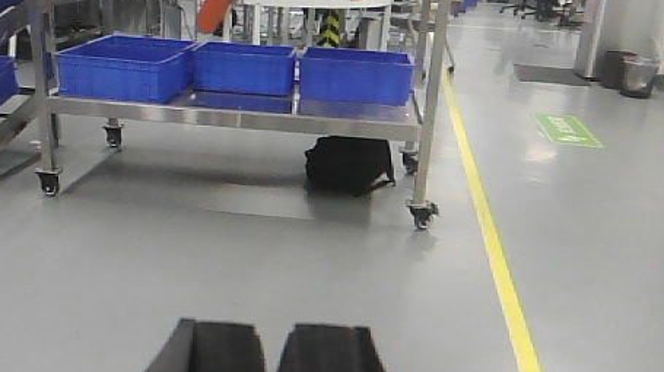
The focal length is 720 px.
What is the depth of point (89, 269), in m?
2.172
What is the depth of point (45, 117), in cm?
266.9
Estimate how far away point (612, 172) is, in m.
3.268
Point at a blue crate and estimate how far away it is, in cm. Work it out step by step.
Pixel: (334, 75)
Edge pixels: (302, 72), (412, 80)
Span in pixels = √((412 − 302)² + (80 − 72)²) = 110 px
Actual span ≈ 42.6 cm
Distance = focal length × actual span ÷ span in pixels = 720 × 42.6 ÷ 110 = 278.8 cm
